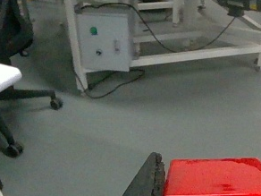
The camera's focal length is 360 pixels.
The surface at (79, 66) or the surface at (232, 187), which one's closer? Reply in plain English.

Between the surface at (79, 66) and the surface at (232, 187), the nearer to the camera turns out to be the surface at (232, 187).

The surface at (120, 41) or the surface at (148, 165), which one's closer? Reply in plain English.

Between the surface at (120, 41) and the surface at (148, 165), the nearer to the camera turns out to be the surface at (148, 165).

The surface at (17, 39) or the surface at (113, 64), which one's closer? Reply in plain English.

Between the surface at (17, 39) and the surface at (113, 64), the nearer to the camera turns out to be the surface at (17, 39).

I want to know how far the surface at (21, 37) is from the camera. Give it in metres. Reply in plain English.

From where the picture was taken, the surface at (21, 37) is about 1.64 metres away.

